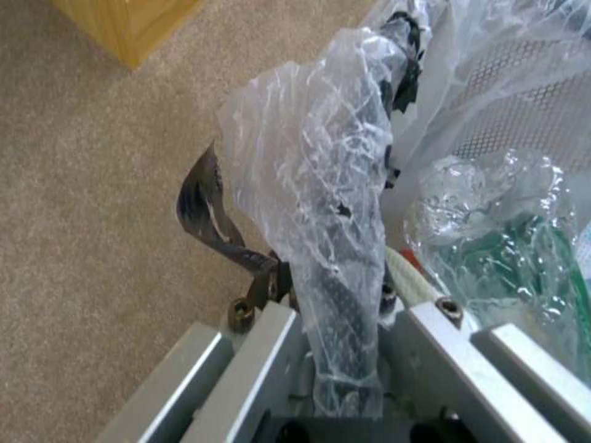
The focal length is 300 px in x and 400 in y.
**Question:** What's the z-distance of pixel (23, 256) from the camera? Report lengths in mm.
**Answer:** About 378 mm.

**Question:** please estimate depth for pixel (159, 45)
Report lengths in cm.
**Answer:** About 52.4 cm.

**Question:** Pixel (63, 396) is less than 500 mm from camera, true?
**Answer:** Yes.

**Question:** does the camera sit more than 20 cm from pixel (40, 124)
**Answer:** Yes.

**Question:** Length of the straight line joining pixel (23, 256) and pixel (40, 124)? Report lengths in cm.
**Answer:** About 15.4 cm.

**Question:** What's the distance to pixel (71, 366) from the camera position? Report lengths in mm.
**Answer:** About 353 mm.

